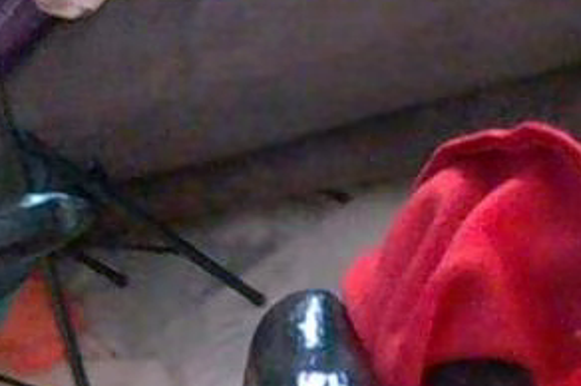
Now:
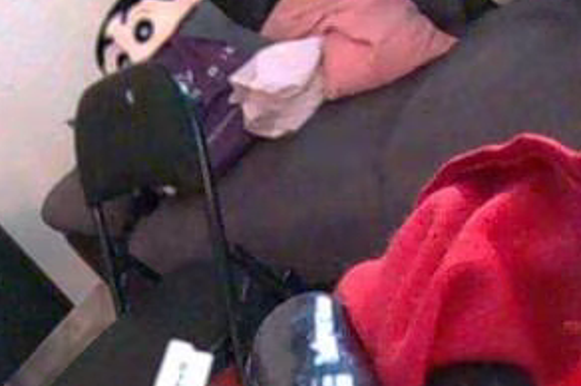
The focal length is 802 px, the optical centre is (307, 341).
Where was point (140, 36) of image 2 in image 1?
out of view
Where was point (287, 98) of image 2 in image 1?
out of view
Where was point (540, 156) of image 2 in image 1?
on the gripper
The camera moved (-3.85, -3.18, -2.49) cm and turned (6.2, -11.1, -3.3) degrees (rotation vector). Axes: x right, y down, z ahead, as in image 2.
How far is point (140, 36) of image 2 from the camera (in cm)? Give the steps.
Match in image 1: out of view, so can't triangulate
Estimated depth ≈ 166.5 cm
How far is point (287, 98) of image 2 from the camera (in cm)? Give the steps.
Match in image 1: out of view, so can't triangulate
Estimated depth ≈ 136.2 cm
